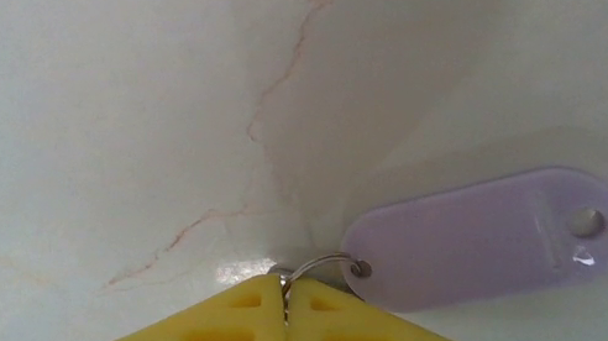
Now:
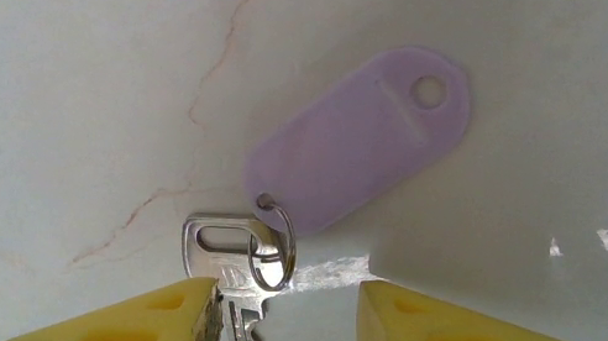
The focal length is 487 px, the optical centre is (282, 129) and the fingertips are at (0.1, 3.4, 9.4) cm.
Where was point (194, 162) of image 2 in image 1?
[252, 183]
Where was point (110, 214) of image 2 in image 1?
[152, 235]
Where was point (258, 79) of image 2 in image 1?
[332, 96]
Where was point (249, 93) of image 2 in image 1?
[319, 111]
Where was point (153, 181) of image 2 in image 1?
[203, 202]
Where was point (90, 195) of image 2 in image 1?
[130, 215]
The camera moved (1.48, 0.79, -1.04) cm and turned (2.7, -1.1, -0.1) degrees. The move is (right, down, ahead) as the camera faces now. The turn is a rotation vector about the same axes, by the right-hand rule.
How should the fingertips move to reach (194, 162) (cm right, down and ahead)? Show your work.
In image 1: (252, 183)
Lens distortion: small
Corrected for the turn = (252, 183) rotated by (-2.7, 1.1, 0.1) degrees = (261, 206)
Disparity in x = 261 - 194 = 67 px
Pixels from centre = 261 - 282 = -21 px
Depth = (focal length * move right - pixels from centre * move ahead) / disparity = (487 * 1.48 - (-21) * (-1.04)) / 67 = (720.76 - 21.84) / 67 = 698.92 / 67 = 10.4 cm
Right of the camera = (x - centre x) * depth / focal length = (194 - 282) * 10.4 / 487 = -1.9 cm
Down from the camera = (y - centre y) * depth / focal length = (162 - 129) * 10.4 / 487 = 0.7 cm
From the fingertips = (right, down, depth) - fingertips = (-1.9, 0.7, 10.4) - (0.1, 3.4, 9.4) = (-2.0, -2.7, 1.0) cm
Between the fingers? no
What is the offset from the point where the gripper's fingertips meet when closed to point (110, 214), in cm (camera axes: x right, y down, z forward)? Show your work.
In image 1: (152, 235)
Lens distortion: small
Corrected for the turn = (152, 235) rotated by (-2.7, 1.1, 0.1) degrees = (160, 258)
Disparity in x = 160 - 110 = 50 px
Pixels from centre = 160 - 282 = -122 px
Depth = (focal length * move right - pixels from centre * move ahead) / disparity = (487 * 1.48 - (-122) * (-1.04)) / 50 = (720.76 - 126.88) / 50 = 593.88 / 50 = 11.9 cm
Right of the camera = (x - centre x) * depth / focal length = (110 - 282) * 11.9 / 487 = -4.2 cm
Down from the camera = (y - centre y) * depth / focal length = (214 - 129) * 11.9 / 487 = 2.1 cm
From the fingertips = (right, down, depth) - fingertips = (-4.2, 2.1, 11.9) - (0.1, 3.4, 9.4) = (-4.3, -1.3, 2.5) cm
Between the fingers? no
